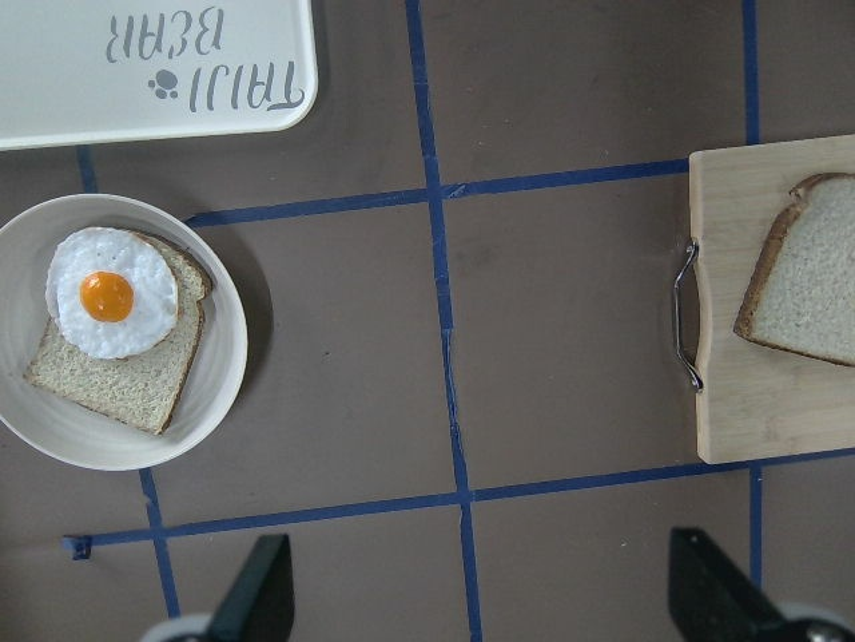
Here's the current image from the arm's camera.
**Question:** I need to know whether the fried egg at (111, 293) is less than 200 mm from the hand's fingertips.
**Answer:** no

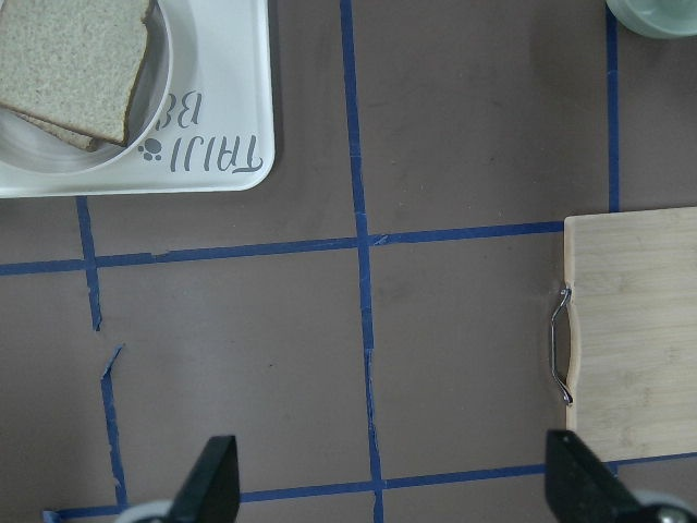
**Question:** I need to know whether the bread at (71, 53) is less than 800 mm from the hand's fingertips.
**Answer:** yes

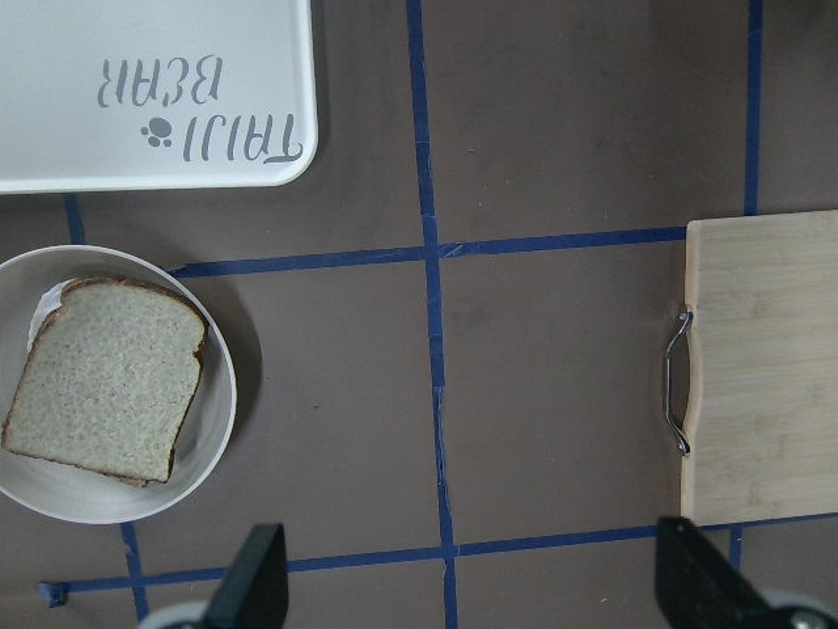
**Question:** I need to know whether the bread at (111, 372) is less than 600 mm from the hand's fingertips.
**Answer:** yes

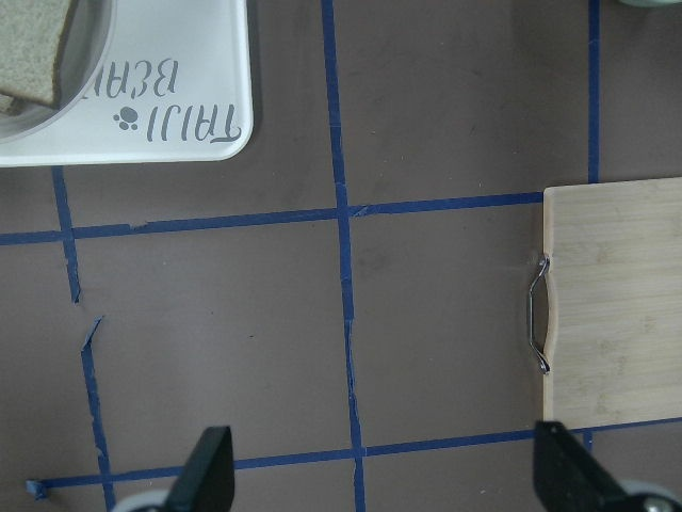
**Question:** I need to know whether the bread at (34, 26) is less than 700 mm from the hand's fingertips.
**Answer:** yes

